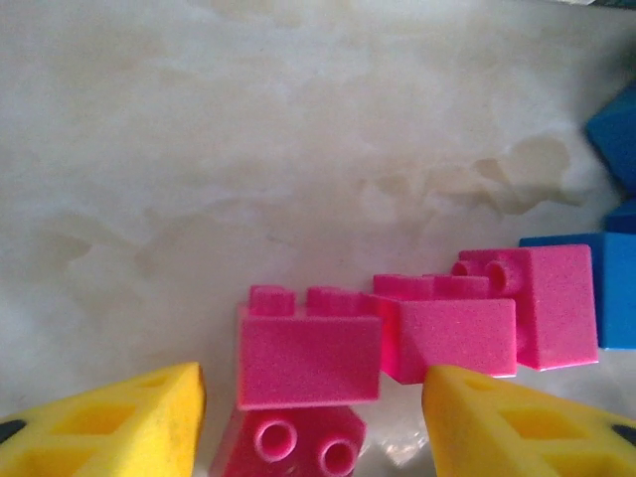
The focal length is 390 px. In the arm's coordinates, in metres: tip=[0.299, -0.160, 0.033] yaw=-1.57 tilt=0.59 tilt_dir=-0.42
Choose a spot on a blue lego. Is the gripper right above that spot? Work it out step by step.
Blue lego: pixel (612, 248)
Going straight down, the gripper lands at: (314, 384)
Offset right in the image ≈ 0.081 m
Offset up in the image ≈ 0.034 m
Image right, in the arm's axes = (cos(yaw), sin(yaw)) = (cos(-1.57), sin(-1.57)) = (0.001, -1.000)
Image up, in the arm's axes = (-sin(yaw), cos(yaw)) = (1.000, 0.001)
Move = offset right * image right + offset up * image up = 0.081 * (0.001, -1.000) + 0.034 * (1.000, 0.001) = (0.034, -0.081) m
Goal = tip + move = (0.299, -0.160) + (0.034, -0.081) = (0.333, -0.241) m
Length of the move = sqrt(0.034^2 + (-0.081)^2) = 0.088 m
Lined up (within 0.02 m)? 0.088 >= 0.02, so no
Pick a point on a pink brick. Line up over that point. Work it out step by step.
Pink brick: pixel (314, 441)
Going straight down, the gripper lands at: (314, 384)
Offset right in the image ≈ -0.001 m
Offset up in the image ≈ -0.012 m
Image right, in the arm's axes = (cos(yaw), sin(yaw)) = (cos(-1.57), sin(-1.57)) = (0.001, -1.000)
Image up, in the arm's axes = (-sin(yaw), cos(yaw)) = (1.000, 0.001)
Move = offset right * image right + offset up * image up = -0.001 * (0.001, -1.000) + (-0.012) * (1.000, 0.001) = (-0.012, 0.001) m
Goal = tip + move = (0.299, -0.160) + (-0.012, 0.001) = (0.287, -0.159) m
Length of the move = sqrt((-0.012)^2 + 0.001^2) = 0.012 m
Already lined up (within 0.02 m)? 0.012 < 0.02, so yes
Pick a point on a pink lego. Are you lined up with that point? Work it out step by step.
Pink lego: pixel (312, 355)
Going straight down, the gripper lands at: (314, 384)
Offset right in the image ≈ -0.004 m
Offset up in the image ≈ 0.009 m
Image right, in the arm's axes = (cos(yaw), sin(yaw)) = (cos(-1.57), sin(-1.57)) = (0.001, -1.000)
Image up, in the arm's axes = (-sin(yaw), cos(yaw)) = (1.000, 0.001)
Move = offset right * image right + offset up * image up = -0.004 * (0.001, -1.000) + 0.009 * (1.000, 0.001) = (0.009, 0.004) m
Goal = tip + move = (0.299, -0.160) + (0.009, 0.004) = (0.308, -0.156) m
Length of the move = sqrt(0.009^2 + 0.004^2) = 0.010 m
Lined up (within 0.02 m)? 0.010 < 0.02, so yes
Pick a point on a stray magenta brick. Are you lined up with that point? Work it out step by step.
Stray magenta brick: pixel (440, 318)
Going straight down, the gripper lands at: (314, 384)
Offset right in the image ≈ 0.028 m
Offset up in the image ≈ 0.016 m
Image right, in the arm's axes = (cos(yaw), sin(yaw)) = (cos(-1.57), sin(-1.57)) = (0.001, -1.000)
Image up, in the arm's axes = (-sin(yaw), cos(yaw)) = (1.000, 0.001)
Move = offset right * image right + offset up * image up = 0.028 * (0.001, -1.000) + 0.016 * (1.000, 0.001) = (0.016, -0.028) m
Goal = tip + move = (0.299, -0.160) + (0.016, -0.028) = (0.315, -0.188) m
Length of the move = sqrt(0.016^2 + (-0.028)^2) = 0.032 m
Lined up (within 0.02 m)? 0.032 >= 0.02, so no
